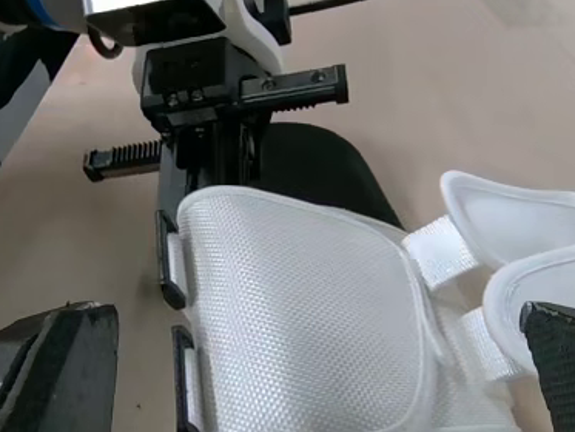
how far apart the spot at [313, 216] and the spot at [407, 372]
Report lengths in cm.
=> 6.3 cm or so.
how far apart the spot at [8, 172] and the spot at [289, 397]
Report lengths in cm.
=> 27.4 cm or so.
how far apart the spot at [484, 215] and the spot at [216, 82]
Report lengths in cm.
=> 10.9 cm or so.
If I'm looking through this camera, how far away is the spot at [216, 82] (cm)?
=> Close to 22.9 cm.
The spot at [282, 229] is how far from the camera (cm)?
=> About 19.5 cm from the camera.
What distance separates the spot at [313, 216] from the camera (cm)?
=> It's about 20.6 cm away.
